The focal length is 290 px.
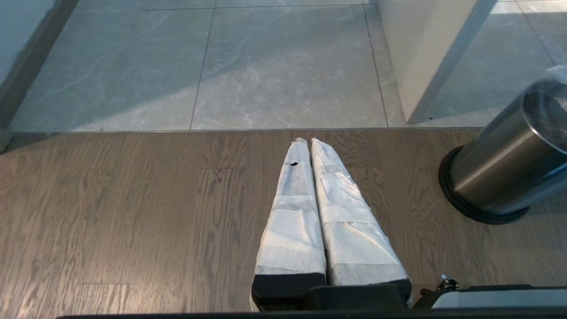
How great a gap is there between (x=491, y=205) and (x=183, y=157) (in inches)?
31.90

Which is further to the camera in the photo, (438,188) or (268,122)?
(268,122)

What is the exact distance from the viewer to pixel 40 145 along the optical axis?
0.876 metres

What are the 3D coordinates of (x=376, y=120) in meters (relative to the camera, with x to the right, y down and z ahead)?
(0.293, -0.138, 0.884)

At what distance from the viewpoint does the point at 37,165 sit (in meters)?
0.842

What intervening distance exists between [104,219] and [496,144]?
0.942 m

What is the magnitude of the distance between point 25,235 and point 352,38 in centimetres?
117.6

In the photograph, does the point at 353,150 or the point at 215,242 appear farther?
the point at 353,150

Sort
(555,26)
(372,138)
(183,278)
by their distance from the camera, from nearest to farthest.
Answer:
(183,278) < (372,138) < (555,26)

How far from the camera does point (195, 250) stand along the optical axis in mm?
716

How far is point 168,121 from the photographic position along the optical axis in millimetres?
905

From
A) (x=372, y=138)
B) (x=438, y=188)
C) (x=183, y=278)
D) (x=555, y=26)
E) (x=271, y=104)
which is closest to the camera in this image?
(x=183, y=278)

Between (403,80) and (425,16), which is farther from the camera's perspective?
(403,80)

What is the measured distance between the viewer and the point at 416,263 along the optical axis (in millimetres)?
686

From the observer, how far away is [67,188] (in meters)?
0.806

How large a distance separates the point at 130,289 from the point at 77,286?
0.424 feet

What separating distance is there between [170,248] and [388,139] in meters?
0.672

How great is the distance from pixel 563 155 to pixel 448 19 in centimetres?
35.0

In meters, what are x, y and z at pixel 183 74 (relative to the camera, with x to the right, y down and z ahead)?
(-0.341, -0.314, 1.002)

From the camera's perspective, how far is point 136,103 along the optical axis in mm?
945

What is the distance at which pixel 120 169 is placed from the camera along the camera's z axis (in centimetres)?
83.0

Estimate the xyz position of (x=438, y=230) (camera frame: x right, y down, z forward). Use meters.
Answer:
(0.395, 0.165, 0.720)

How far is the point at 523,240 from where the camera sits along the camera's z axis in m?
0.703
